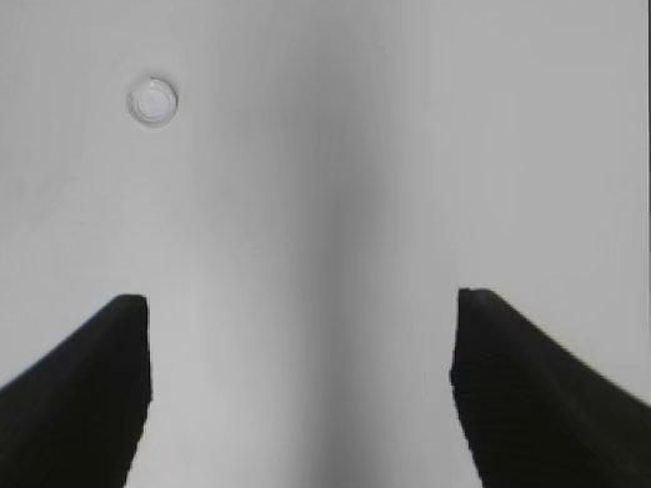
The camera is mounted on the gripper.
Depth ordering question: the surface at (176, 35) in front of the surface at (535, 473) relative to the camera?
No
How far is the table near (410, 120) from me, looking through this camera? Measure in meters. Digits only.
0.403
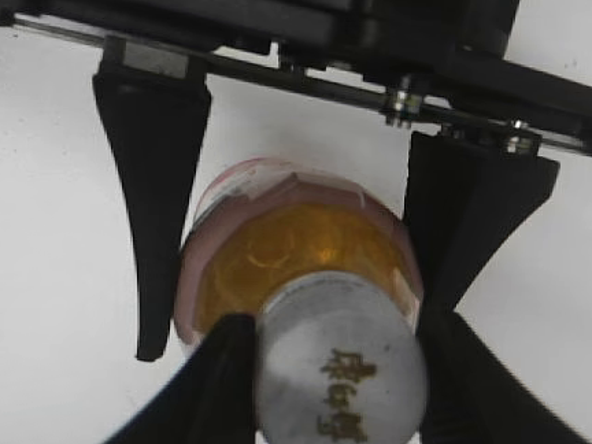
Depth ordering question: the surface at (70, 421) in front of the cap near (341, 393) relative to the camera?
No
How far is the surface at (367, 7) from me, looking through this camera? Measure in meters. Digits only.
0.128
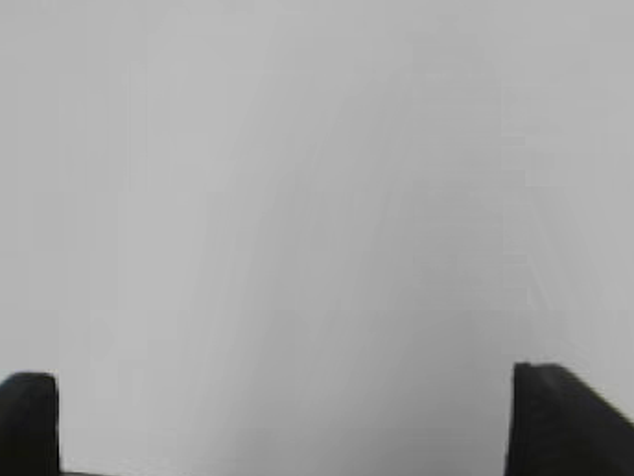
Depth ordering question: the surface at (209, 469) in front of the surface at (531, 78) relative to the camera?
Yes
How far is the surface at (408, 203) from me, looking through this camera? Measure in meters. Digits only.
0.357
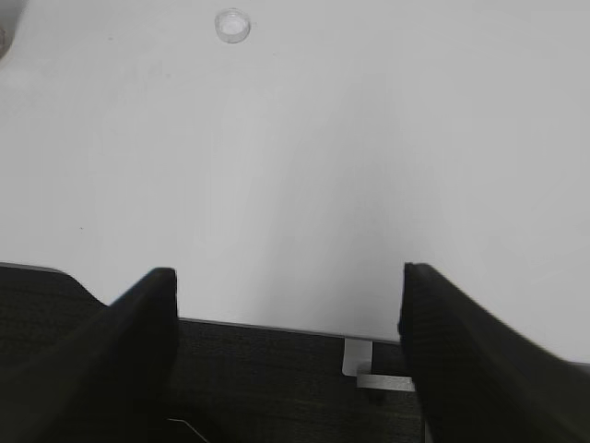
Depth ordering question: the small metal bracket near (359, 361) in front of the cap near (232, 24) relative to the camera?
No
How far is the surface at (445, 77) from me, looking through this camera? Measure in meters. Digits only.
0.395
